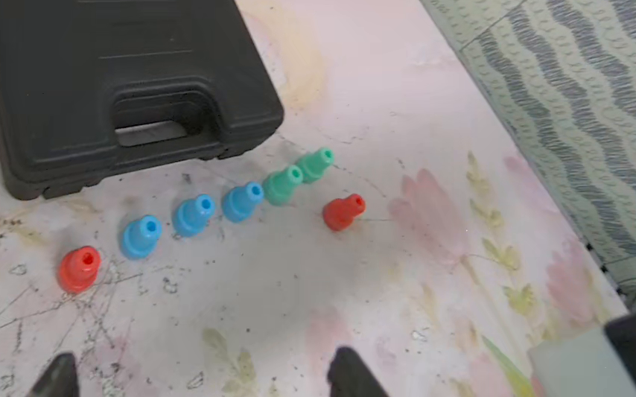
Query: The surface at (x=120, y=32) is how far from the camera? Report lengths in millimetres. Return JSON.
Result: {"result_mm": 356}
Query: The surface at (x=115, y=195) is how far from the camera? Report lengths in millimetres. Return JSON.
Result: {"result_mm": 380}
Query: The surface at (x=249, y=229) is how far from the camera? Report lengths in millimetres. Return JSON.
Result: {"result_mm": 451}
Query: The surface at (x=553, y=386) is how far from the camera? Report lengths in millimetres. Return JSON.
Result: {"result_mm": 157}
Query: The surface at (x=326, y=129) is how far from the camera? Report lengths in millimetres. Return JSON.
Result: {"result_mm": 560}
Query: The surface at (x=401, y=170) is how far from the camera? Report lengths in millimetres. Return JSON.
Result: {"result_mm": 610}
